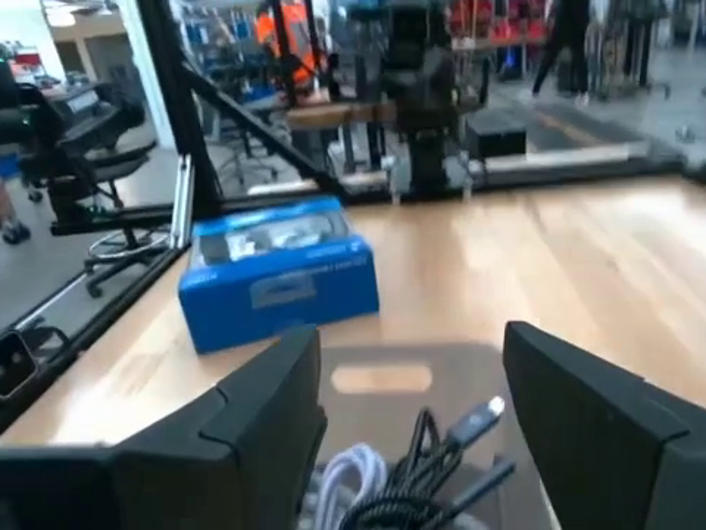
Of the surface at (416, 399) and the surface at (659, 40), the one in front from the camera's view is the surface at (416, 399).
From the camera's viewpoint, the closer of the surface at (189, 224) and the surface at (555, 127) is the surface at (189, 224).
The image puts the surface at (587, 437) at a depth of 0.07 meters.
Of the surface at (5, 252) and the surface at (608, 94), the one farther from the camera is the surface at (608, 94).
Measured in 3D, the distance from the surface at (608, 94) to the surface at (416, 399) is 6.22 meters.
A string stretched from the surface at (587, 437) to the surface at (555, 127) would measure 5.63 meters.
